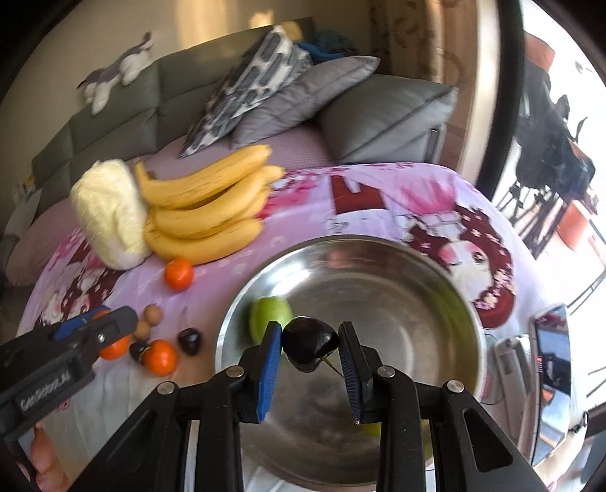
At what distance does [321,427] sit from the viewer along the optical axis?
0.158 metres

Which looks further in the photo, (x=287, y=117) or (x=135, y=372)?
(x=287, y=117)

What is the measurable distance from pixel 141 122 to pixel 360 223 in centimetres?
117.4

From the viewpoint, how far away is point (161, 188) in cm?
23.7

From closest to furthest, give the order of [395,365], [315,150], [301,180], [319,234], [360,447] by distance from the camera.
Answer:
[360,447], [395,365], [319,234], [301,180], [315,150]

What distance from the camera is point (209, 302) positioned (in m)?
0.244

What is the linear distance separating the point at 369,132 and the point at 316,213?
22.7cm

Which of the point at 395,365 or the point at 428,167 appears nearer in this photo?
the point at 395,365

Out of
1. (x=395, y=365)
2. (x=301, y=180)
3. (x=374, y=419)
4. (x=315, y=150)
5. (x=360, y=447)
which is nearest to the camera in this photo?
(x=374, y=419)

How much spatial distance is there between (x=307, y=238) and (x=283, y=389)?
182 mm

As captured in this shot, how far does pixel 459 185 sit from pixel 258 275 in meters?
0.389

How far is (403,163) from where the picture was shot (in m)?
0.418

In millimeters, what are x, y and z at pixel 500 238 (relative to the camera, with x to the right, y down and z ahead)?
(285, -42, 253)

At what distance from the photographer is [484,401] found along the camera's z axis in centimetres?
14.1

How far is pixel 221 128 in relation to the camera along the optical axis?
0.484m

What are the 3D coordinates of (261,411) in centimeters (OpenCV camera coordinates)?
(-1.6, 5.0, 6.9)

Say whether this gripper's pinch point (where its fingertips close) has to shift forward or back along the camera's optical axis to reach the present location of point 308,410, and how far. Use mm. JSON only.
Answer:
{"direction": "forward", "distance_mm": 38}

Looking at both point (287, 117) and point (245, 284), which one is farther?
point (287, 117)

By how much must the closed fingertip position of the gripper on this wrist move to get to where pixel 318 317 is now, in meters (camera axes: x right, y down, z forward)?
(0.010, 0.013, 0.095)

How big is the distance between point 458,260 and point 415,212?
101 mm

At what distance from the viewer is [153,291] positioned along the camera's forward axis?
0.844ft

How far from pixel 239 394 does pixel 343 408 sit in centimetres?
13.0

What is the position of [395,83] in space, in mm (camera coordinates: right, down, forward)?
(190, -393, 356)

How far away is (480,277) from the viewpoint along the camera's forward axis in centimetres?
22.0

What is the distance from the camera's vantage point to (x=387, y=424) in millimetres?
55

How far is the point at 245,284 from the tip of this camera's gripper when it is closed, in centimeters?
10.8

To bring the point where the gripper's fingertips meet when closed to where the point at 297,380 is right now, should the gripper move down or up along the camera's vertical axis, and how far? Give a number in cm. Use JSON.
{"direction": "down", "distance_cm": 6.2}
